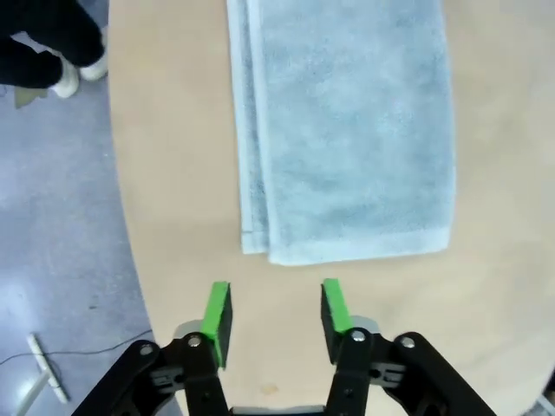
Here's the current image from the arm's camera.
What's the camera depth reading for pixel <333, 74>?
22 centimetres
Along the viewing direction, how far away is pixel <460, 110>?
23 centimetres
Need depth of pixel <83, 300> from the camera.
121 centimetres
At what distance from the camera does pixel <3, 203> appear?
106 centimetres
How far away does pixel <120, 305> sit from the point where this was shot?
122 centimetres
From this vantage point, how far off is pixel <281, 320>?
27 centimetres
